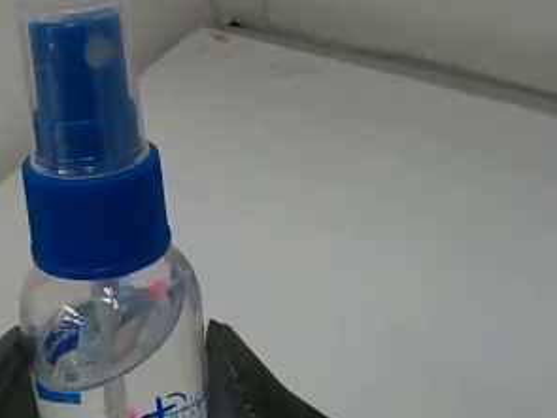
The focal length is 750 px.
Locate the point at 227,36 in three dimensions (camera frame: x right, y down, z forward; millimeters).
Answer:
(-56, -180, 797)

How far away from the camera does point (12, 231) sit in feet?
2.213

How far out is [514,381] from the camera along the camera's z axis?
376 millimetres

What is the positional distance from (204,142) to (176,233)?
11.5 centimetres

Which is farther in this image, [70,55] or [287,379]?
[287,379]

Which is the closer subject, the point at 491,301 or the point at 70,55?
the point at 70,55

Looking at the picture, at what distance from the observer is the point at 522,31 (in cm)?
51.6

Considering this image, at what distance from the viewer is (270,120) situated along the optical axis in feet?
2.113

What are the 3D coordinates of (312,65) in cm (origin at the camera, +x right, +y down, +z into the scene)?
(2.8, -12.7, 68.6)

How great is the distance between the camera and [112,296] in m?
0.116

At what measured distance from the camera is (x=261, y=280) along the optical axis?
19.49 inches

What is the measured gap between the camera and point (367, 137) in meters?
0.572

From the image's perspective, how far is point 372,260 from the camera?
0.473 m

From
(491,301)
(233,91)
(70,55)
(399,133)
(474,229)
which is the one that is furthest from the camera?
(233,91)

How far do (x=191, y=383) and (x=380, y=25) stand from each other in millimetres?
541

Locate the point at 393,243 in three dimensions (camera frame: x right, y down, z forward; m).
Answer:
(0.069, 0.021, 0.478)

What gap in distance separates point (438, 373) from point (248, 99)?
36.0 centimetres

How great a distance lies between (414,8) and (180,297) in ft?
1.645

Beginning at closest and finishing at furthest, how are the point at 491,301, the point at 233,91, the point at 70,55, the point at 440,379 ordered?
the point at 70,55 → the point at 440,379 → the point at 491,301 → the point at 233,91

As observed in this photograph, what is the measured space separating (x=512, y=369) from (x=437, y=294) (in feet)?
0.217

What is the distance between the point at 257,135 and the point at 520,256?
265 mm

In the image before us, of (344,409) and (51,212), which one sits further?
(344,409)

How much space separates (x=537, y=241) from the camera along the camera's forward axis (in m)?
0.438
